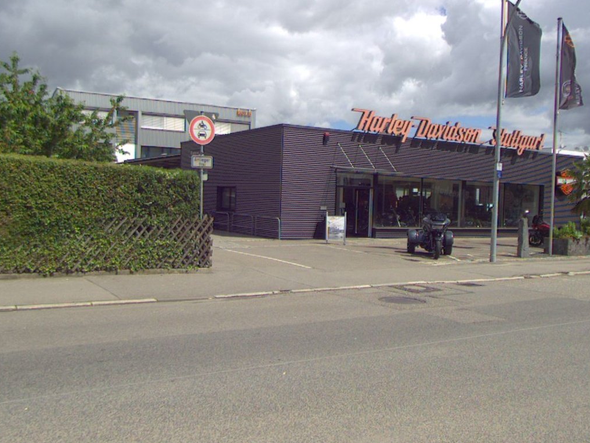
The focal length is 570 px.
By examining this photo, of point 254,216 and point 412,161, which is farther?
point 412,161

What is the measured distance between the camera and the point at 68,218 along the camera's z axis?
33.0 ft

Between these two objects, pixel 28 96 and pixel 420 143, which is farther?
pixel 420 143

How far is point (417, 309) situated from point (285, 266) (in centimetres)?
474

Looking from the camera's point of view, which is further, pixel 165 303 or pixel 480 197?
pixel 480 197

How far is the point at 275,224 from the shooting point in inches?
873

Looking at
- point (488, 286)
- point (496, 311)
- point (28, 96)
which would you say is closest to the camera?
point (496, 311)

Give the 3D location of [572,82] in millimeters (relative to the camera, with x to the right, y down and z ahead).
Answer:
(10008, -4836, 20900)

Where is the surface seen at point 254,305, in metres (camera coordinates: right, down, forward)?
(-0.60, 1.17, 8.29)

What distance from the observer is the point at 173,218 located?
443 inches

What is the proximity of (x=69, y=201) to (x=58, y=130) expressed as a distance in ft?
33.2

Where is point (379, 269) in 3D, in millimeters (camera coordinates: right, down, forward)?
(1912, 1040, 13130)

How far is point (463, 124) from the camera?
27225 millimetres

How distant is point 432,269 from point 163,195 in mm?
6571

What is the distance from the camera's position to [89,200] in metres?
10.3

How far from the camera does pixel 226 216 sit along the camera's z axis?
26.0 m

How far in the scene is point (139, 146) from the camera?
57.9 meters

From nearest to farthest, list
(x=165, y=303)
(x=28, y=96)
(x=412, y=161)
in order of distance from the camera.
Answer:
1. (x=165, y=303)
2. (x=28, y=96)
3. (x=412, y=161)

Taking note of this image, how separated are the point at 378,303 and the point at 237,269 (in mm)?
3676

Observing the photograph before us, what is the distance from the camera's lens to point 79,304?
775cm

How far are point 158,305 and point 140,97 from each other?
52557mm

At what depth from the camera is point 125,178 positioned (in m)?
10.6

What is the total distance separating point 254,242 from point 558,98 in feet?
39.8
